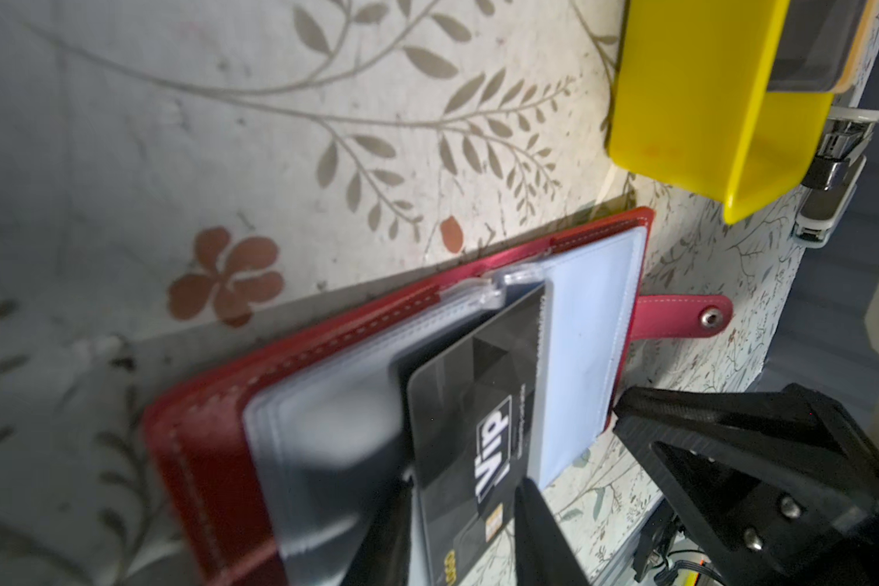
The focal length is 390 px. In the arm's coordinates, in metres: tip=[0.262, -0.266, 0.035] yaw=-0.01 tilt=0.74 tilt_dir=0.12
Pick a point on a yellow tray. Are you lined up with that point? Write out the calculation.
Yellow tray: pixel (722, 138)
Spot straight below the gripper: (444, 486)
Error right in the picture ≈ 0.067 m
Error up in the picture ≈ 0.076 m
Picture right, in the arm's axes = (cos(yaw), sin(yaw)) = (cos(-0.01), sin(-0.01)) = (1.000, -0.010)
Picture up, in the arm's axes = (-sin(yaw), cos(yaw)) = (0.010, 1.000)
Move = error right * picture right + error up * picture up = 0.067 * (1.000, -0.010) + 0.076 * (0.010, 1.000) = (0.068, 0.075) m
Goal = tip + move = (0.262, -0.266) + (0.068, 0.075) = (0.330, -0.191) m
Length of the move = sqrt(0.068^2 + 0.075^2) = 0.101 m
Lined up (within 0.02 m)? 0.101 >= 0.02, so no
